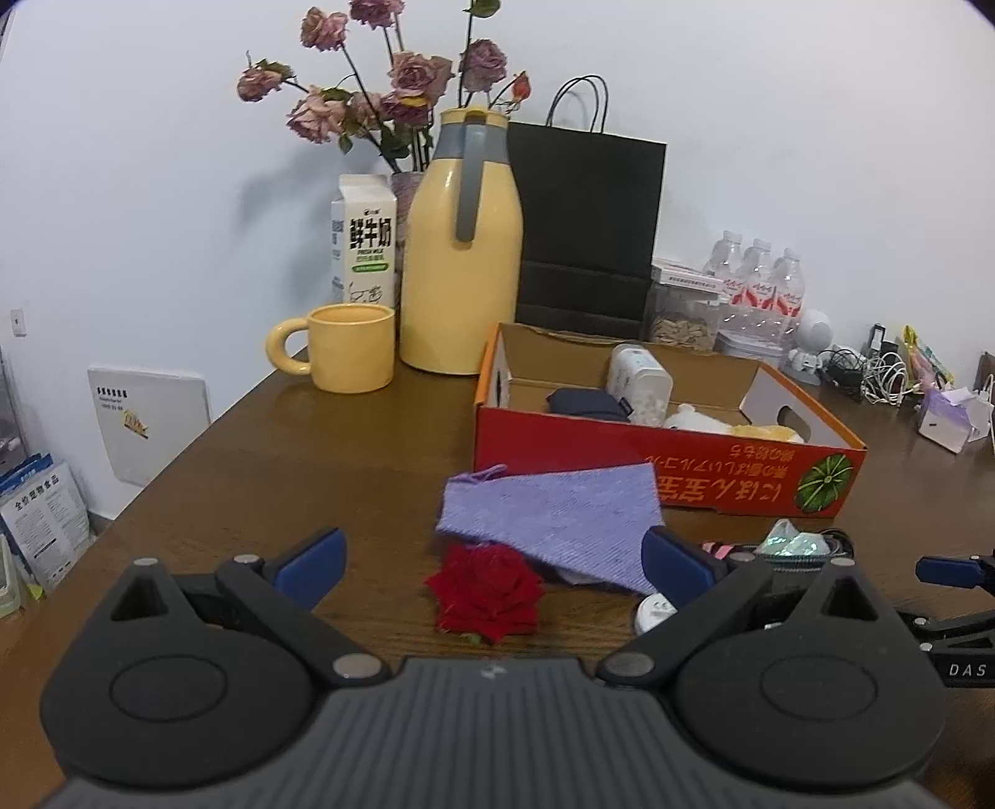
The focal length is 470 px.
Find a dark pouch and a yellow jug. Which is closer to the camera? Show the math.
Dark pouch: at (588, 402), depth ≈ 42.2 cm
Yellow jug: at (461, 249), depth ≈ 47.2 cm
Compare the depths: 42.2 < 47.2
Answer: dark pouch
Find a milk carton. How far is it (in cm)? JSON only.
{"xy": [364, 243], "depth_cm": 55.7}
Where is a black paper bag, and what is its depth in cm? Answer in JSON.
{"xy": [585, 231], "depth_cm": 59.8}
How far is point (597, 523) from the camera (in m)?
0.277
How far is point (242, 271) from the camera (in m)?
0.746
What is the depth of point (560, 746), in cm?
4.4
